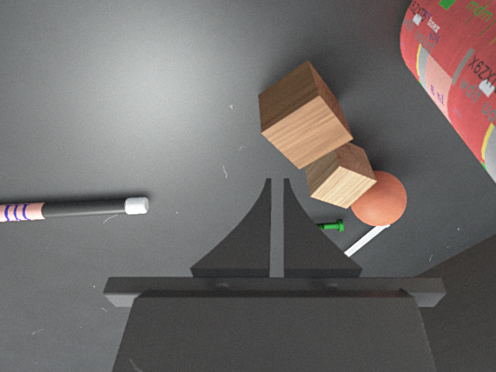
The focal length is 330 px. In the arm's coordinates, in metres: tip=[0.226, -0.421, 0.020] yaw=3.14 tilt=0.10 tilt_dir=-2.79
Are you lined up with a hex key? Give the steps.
Hex key: at (364, 239)
Going straight down, the gripper lands at: (265, 88)
Offset right in the picture ≈ 0.094 m
Offset up in the picture ≈ -0.175 m
Picture right, in the arm's axes = (cos(yaw), sin(yaw)) = (cos(3.14), sin(3.14)) = (-1.000, 0.002)
Picture up, in the arm's axes = (-sin(yaw), cos(yaw)) = (-0.002, -1.000)
Move = offset right * picture right + offset up * picture up = 0.094 * (-1.000, 0.002) + (-0.175) * (-0.002, -1.000) = (-0.094, 0.175) m
Target = tip + move = (0.226, -0.421) + (-0.094, 0.175) = (0.132, -0.246) m
Distance to move = sqrt((-0.094)^2 + 0.175^2) = 0.199 m
Lined up (within 0.02 m)? 0.199 >= 0.02, so no
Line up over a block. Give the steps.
Block: at (302, 116)
Going straight down, the gripper lands at: (265, 88)
Offset right in the picture ≈ 0.017 m
Offset up in the picture ≈ 0.004 m
Picture right, in the arm's axes = (cos(yaw), sin(yaw)) = (cos(3.14), sin(3.14)) = (-1.000, 0.002)
Picture up, in the arm's axes = (-sin(yaw), cos(yaw)) = (-0.002, -1.000)
Move = offset right * picture right + offset up * picture up = 0.017 * (-1.000, 0.002) + 0.004 * (-0.002, -1.000) = (-0.017, -0.004) m
Target = tip + move = (0.226, -0.421) + (-0.017, -0.004) = (0.209, -0.425) m
Distance to move = sqrt((-0.017)^2 + (-0.004)^2) = 0.017 m
Already lined up (within 0.02 m)? 0.017 < 0.02, so yes
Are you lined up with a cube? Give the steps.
Cube: at (340, 176)
Going straight down, the gripper lands at: (265, 88)
Offset right in the picture ≈ 0.046 m
Offset up in the picture ≈ -0.048 m
Picture right, in the arm's axes = (cos(yaw), sin(yaw)) = (cos(3.14), sin(3.14)) = (-1.000, 0.002)
Picture up, in the arm's axes = (-sin(yaw), cos(yaw)) = (-0.002, -1.000)
Move = offset right * picture right + offset up * picture up = 0.046 * (-1.000, 0.002) + (-0.048) * (-0.002, -1.000) = (-0.046, 0.048) m
Target = tip + move = (0.226, -0.421) + (-0.046, 0.048) = (0.180, -0.373) m
Distance to move = sqrt((-0.046)^2 + 0.048^2) = 0.066 m
Lined up (within 0.02 m)? 0.066 >= 0.02, so no
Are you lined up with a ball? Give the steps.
Ball: at (381, 201)
Going straight down, the gripper lands at: (265, 88)
Offset right in the picture ≈ 0.079 m
Offset up in the picture ≈ -0.074 m
Picture right, in the arm's axes = (cos(yaw), sin(yaw)) = (cos(3.14), sin(3.14)) = (-1.000, 0.002)
Picture up, in the arm's axes = (-sin(yaw), cos(yaw)) = (-0.002, -1.000)
Move = offset right * picture right + offset up * picture up = 0.079 * (-1.000, 0.002) + (-0.074) * (-0.002, -1.000) = (-0.079, 0.074) m
Target = tip + move = (0.226, -0.421) + (-0.079, 0.074) = (0.147, -0.347) m
Distance to move = sqrt((-0.079)^2 + 0.074^2) = 0.108 m
Lined up (within 0.02 m)? 0.108 >= 0.02, so no
